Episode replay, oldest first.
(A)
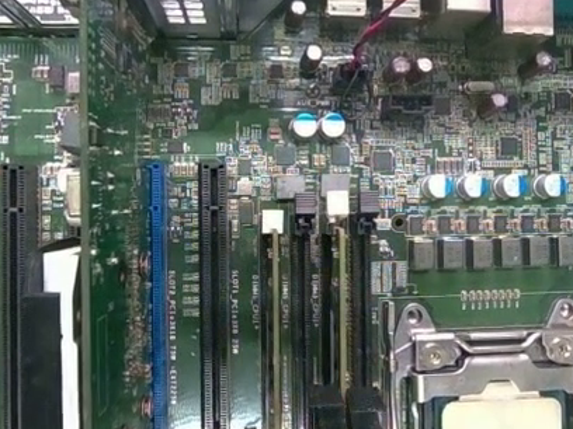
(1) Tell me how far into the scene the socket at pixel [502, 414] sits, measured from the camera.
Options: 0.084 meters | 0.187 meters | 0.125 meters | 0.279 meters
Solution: 0.187 meters
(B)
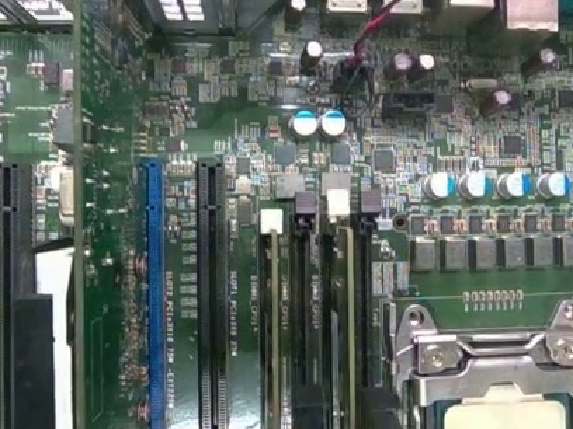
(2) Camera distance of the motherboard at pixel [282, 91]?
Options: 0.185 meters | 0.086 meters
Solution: 0.185 meters
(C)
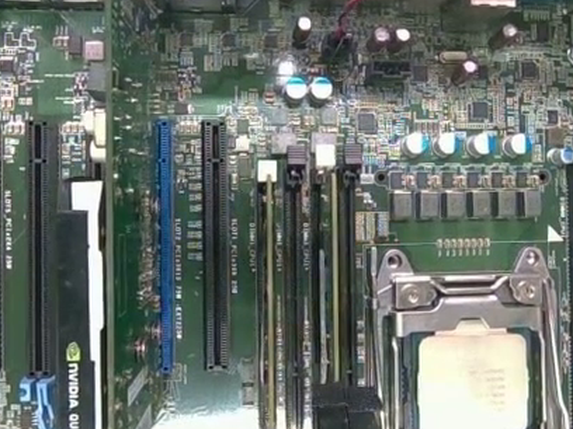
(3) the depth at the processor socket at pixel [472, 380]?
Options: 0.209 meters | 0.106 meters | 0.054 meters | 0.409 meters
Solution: 0.209 meters
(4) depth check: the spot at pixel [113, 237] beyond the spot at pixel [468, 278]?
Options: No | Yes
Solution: No
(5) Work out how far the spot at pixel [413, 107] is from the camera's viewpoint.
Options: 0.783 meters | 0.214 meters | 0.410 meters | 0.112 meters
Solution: 0.214 meters
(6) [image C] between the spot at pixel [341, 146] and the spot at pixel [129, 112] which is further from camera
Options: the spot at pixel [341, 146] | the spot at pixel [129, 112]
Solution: the spot at pixel [341, 146]
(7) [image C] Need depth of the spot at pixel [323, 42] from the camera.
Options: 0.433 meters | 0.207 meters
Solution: 0.207 meters
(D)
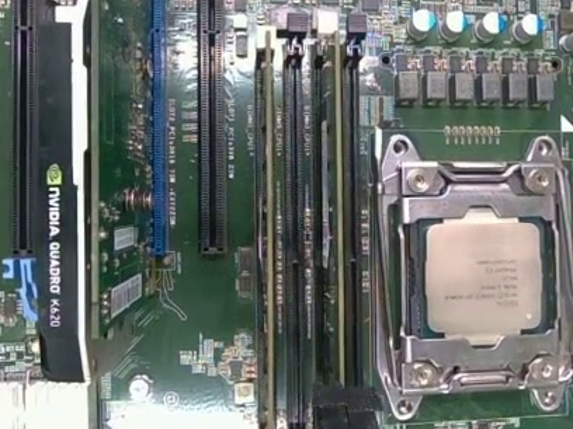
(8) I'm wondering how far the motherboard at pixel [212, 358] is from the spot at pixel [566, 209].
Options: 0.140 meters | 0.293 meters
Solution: 0.140 meters
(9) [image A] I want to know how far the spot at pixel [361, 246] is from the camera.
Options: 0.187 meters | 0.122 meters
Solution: 0.187 meters
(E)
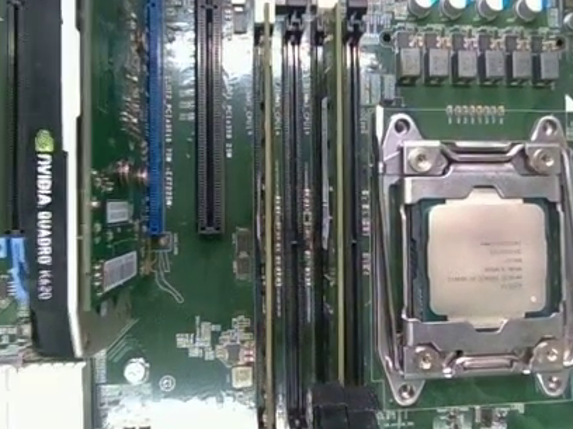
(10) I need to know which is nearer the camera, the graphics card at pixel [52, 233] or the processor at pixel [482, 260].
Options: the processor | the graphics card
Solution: the graphics card
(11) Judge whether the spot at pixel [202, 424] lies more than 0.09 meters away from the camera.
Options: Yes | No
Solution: Yes
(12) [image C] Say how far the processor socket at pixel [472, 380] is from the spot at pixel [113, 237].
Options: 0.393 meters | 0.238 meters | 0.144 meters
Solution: 0.144 meters
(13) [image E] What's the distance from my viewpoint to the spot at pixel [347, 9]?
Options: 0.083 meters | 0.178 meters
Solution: 0.178 meters
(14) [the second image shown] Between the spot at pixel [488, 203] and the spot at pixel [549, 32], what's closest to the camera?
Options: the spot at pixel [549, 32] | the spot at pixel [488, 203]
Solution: the spot at pixel [549, 32]
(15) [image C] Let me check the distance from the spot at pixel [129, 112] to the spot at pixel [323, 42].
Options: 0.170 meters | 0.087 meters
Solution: 0.087 meters
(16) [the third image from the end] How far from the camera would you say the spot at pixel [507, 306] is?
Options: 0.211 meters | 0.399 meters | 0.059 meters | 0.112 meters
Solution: 0.211 meters
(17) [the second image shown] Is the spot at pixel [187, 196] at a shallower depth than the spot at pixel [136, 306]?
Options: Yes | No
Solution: No
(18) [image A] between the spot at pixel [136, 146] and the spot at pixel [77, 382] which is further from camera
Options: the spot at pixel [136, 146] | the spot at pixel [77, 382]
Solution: the spot at pixel [136, 146]
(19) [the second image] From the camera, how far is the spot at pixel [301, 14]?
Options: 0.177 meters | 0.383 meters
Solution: 0.177 meters
